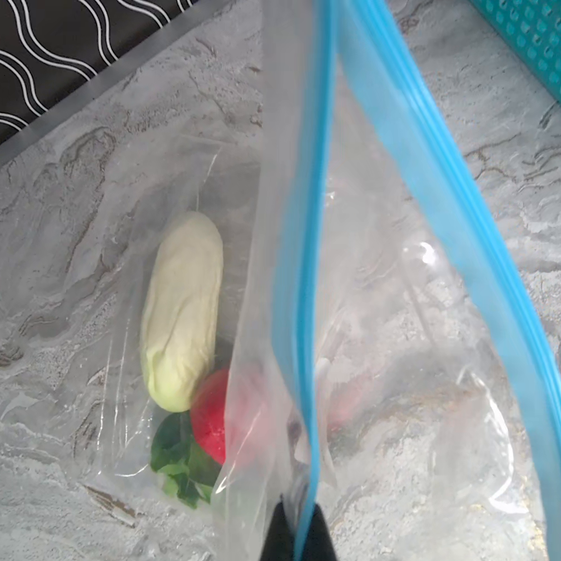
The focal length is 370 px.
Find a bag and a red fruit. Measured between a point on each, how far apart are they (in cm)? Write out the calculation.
Bag: at (395, 392), depth ≈ 26.0 cm
Red fruit: at (209, 401), depth ≈ 26.1 cm
Offset across the image ≈ 13.0 cm
Depth offset = 26.1 − 26.0 = 0.1 cm
Total distance = √(offset across the image² + depth offset²) = √(13.0² + 0.1²) = 13.0 cm
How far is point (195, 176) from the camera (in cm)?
29.9
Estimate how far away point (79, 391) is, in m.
0.301
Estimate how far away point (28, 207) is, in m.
0.324
